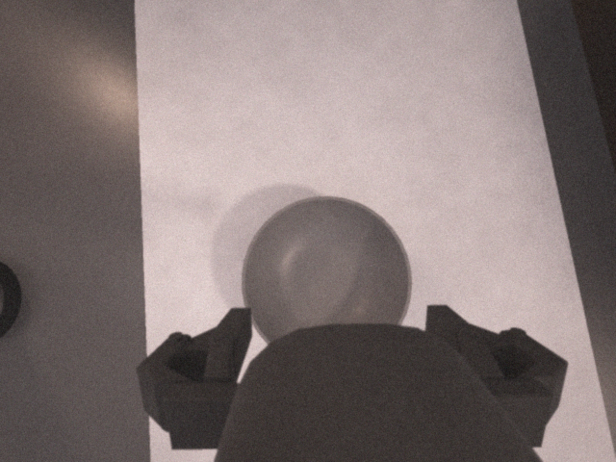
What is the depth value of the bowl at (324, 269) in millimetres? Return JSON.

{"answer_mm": 289}

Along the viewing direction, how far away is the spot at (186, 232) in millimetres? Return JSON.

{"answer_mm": 300}

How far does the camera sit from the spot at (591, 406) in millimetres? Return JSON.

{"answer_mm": 273}

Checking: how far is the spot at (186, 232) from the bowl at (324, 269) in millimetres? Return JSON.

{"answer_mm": 147}

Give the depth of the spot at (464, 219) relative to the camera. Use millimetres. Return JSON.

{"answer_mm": 296}

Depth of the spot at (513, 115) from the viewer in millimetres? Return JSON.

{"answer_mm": 309}

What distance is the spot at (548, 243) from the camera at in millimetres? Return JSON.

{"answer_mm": 292}

